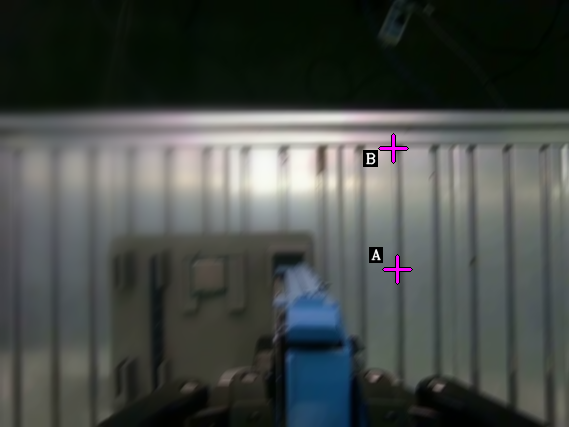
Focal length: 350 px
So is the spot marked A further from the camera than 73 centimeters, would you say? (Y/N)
N
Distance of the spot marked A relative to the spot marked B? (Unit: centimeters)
approximately 13.0 centimeters
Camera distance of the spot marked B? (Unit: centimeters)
approximately 37.6 centimeters
